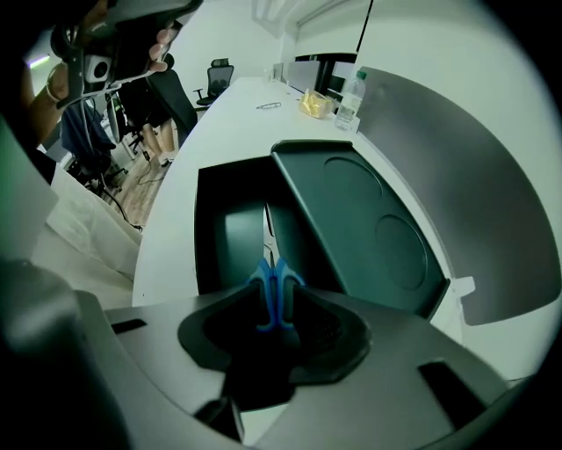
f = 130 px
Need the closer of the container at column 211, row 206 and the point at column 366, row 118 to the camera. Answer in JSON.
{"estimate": "container at column 211, row 206"}
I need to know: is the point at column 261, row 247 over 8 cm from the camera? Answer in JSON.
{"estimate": true}
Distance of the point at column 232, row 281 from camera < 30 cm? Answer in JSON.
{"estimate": true}
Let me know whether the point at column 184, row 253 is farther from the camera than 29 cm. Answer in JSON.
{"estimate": false}
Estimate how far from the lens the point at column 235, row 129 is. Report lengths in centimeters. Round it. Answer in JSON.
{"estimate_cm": 33}
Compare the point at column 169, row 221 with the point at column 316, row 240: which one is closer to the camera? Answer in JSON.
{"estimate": "point at column 316, row 240"}
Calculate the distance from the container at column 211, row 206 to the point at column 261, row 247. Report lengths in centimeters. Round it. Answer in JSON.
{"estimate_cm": 10}
